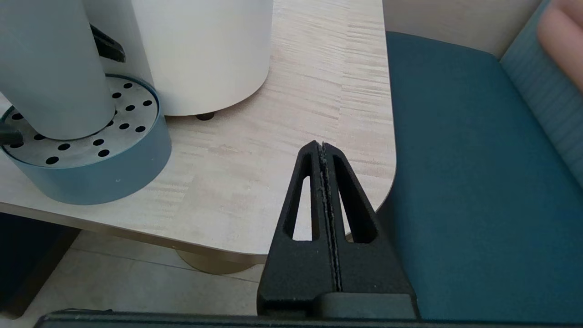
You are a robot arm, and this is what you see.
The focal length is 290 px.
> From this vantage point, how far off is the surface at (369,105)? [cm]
about 37.0 centimeters
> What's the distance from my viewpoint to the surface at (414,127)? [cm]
about 76.5 centimeters
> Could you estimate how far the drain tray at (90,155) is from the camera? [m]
about 0.221 meters
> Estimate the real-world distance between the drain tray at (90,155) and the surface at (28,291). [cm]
about 92.2 centimeters
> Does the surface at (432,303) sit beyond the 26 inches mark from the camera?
no
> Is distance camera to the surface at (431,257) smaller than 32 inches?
yes
